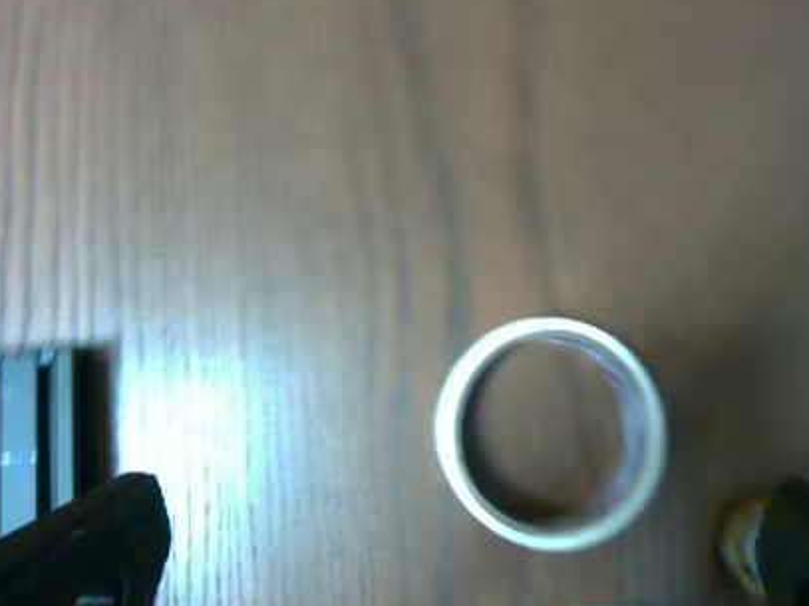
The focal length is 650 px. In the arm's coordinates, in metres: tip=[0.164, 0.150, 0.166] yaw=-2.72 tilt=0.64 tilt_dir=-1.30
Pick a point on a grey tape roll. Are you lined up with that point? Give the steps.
Grey tape roll: pixel (565, 533)
Spot straight below the gripper: (407, 439)
Error right in the picture ≈ 0.066 m
Error up in the picture ≈ -0.037 m
Picture right, in the arm's axes = (cos(yaw), sin(yaw)) = (cos(-2.72), sin(-2.72)) = (-0.912, -0.409)
Picture up, in the arm's axes = (-sin(yaw), cos(yaw)) = (0.409, -0.912)
Move = error right * picture right + error up * picture up = 0.066 * (-0.912, -0.409) + (-0.037) * (0.409, -0.912) = (-0.075, 0.007) m
New position = tip + move = (0.164, 0.150) + (-0.075, 0.007) = (0.089, 0.157) m
Distance to move = sqrt((-0.075)^2 + 0.007^2) = 0.075 m
Lined up (within 0.02 m)? 0.075 >= 0.02, so no
